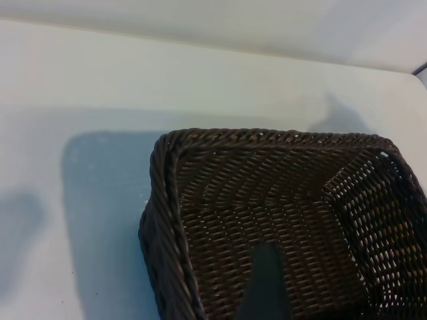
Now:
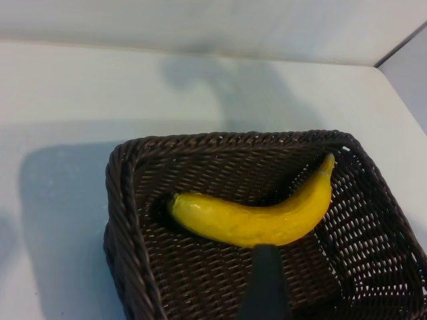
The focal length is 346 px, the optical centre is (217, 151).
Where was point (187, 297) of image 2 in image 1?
[216, 290]
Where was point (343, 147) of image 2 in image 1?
[381, 152]
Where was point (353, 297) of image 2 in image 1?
[381, 305]
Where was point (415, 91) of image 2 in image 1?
out of view
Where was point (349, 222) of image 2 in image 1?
[381, 229]
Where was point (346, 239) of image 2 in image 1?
[377, 246]
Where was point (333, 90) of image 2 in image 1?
[369, 94]
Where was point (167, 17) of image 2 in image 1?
[209, 11]
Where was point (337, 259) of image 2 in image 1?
[366, 266]
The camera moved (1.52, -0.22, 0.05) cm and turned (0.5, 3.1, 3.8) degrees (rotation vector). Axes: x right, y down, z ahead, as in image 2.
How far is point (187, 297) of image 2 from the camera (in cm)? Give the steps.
In image 1: (216, 290)
Lens distortion: small
Corrected for the turn = (216, 290) rotated by (-0.5, -3.1, -3.8) degrees = (207, 294)
Disparity in x = 207 − 187 = 20 px
Pixels from centre = 207 − 217 = -10 px
Depth = (focal length × move right − pixels from centre × move ahead) / disparity = (346 × 1.52 − (-10) × 0.05) / 20 = (525.92 − (-0.5)) / 20 = 526.42 / 20 = 26.3 cm
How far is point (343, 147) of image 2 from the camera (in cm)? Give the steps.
In image 1: (381, 152)
Lens distortion: small
Corrected for the turn = (381, 152) rotated by (-0.5, -3.1, -3.8) degrees = (358, 145)
Disparity in x = 358 − 343 = 15 px
Pixels from centre = 358 − 217 = 141 px
Depth = (focal length × move right − pixels from centre × move ahead) / disparity = (346 × 1.52 − 141 × 0.05) / 15 = (525.92 − 7.05) / 15 = 518.87 / 15 = 34.6 cm
